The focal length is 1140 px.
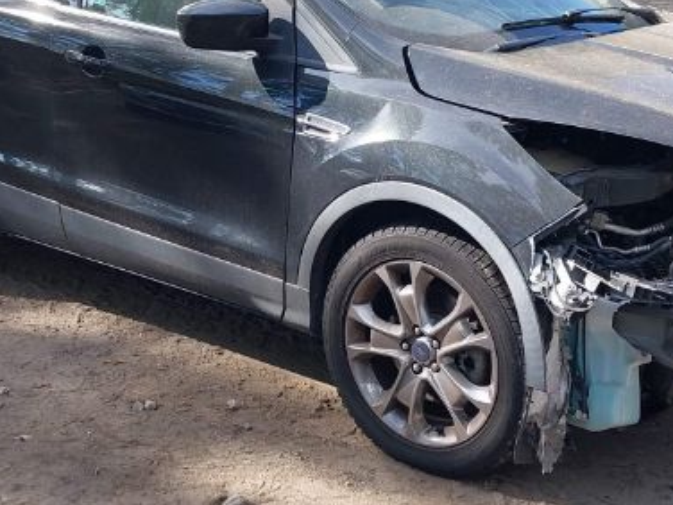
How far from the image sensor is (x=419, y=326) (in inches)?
138

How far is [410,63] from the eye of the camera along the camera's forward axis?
11.6ft

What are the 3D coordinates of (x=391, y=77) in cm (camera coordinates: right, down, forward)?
(17, -55, 355)

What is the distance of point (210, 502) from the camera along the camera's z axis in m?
3.52

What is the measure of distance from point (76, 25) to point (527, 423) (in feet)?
7.34

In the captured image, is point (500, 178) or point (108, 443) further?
point (108, 443)

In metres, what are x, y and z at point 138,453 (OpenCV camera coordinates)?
(-0.65, 0.66, 3.81)

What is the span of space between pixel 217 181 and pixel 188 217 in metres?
0.19

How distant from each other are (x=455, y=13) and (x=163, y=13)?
1.05 meters

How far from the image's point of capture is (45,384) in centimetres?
431

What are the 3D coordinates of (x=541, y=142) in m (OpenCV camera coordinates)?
(0.61, -0.33, 3.39)

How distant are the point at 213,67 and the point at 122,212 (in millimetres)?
714

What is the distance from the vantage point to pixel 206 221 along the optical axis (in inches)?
158

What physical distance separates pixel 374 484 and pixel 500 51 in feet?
4.70

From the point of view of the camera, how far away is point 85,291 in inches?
205

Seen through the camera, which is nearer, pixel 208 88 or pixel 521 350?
pixel 521 350

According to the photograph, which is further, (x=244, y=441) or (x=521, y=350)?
(x=244, y=441)

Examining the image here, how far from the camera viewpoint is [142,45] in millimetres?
4062

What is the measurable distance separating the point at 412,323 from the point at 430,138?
57 cm

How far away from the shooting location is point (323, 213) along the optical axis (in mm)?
3660

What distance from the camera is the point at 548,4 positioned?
426 cm
